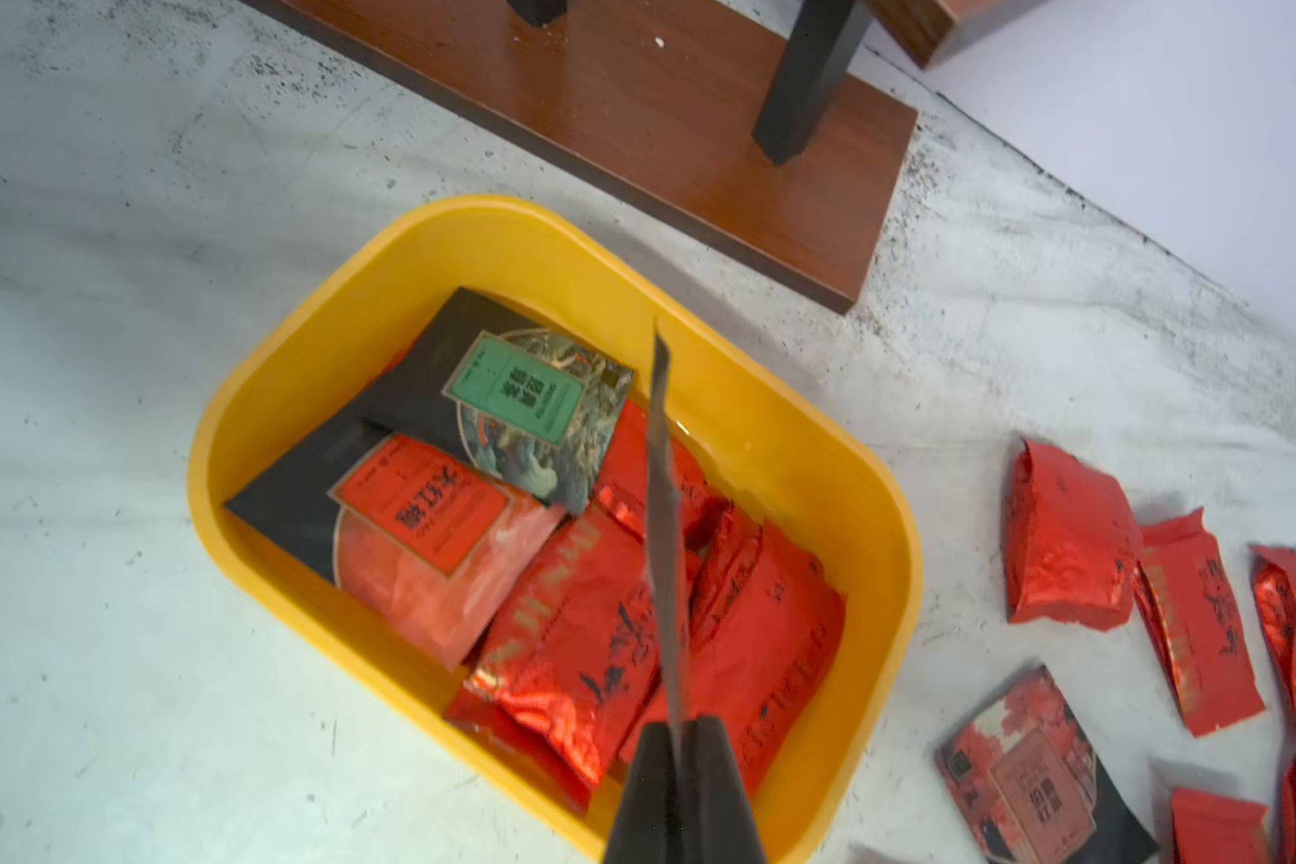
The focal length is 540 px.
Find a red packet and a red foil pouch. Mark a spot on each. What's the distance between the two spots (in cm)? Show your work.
Red packet: pixel (1187, 602), depth ≈ 29.2 cm
Red foil pouch: pixel (1070, 526), depth ≈ 27.4 cm
Difference in the image plane ≈ 8.8 cm
Depth difference = 29.2 - 27.4 = 1.8 cm
Distance = sqrt(difference in the image plane^2 + depth difference^2) = sqrt(8.8^2 + 1.8^2) = 9.0 cm
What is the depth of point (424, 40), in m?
0.29
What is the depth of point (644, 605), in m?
0.20
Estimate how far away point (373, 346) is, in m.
0.22
